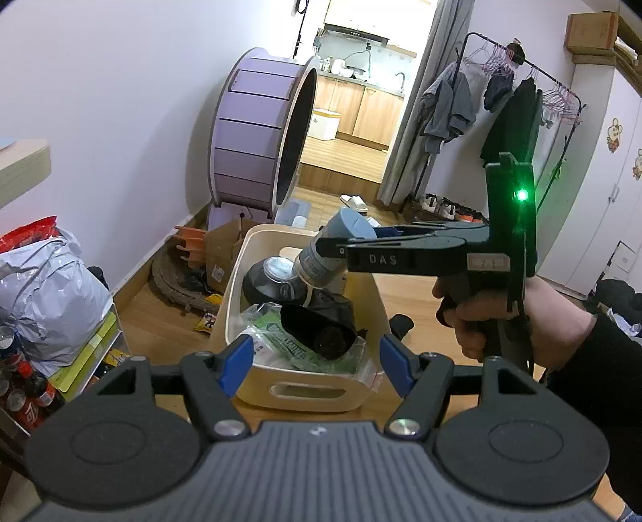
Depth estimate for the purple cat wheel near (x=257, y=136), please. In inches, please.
38.8 inches
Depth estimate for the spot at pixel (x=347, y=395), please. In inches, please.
9.0 inches
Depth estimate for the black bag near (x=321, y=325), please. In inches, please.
8.7 inches
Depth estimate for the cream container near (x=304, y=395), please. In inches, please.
9.3 inches
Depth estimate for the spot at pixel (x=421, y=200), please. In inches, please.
77.3 inches
